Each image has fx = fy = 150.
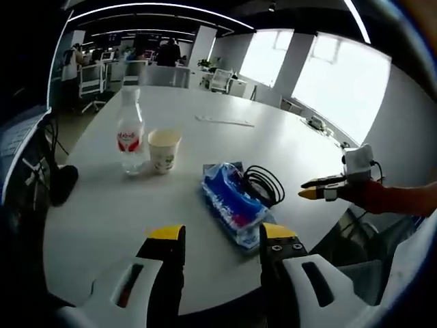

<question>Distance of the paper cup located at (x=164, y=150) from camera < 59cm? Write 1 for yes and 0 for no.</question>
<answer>1</answer>
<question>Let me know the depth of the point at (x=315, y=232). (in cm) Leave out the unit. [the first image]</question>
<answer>27.8</answer>
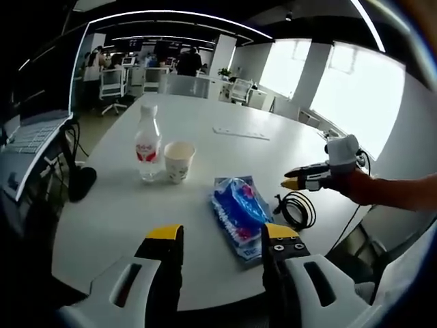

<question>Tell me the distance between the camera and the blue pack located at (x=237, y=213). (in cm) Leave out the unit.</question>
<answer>26.9</answer>
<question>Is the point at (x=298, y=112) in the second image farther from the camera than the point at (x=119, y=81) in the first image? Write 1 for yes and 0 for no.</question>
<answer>0</answer>
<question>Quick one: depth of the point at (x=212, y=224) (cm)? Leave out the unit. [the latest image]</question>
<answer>26.8</answer>
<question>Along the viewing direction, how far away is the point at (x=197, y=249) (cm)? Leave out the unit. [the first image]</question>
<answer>19.6</answer>
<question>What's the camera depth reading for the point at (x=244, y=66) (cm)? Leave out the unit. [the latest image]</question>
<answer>477.8</answer>
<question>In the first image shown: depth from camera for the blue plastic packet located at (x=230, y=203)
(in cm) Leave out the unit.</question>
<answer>25.5</answer>
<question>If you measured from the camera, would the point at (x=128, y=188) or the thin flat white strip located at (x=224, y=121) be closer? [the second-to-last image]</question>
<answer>point at (x=128, y=188)</answer>
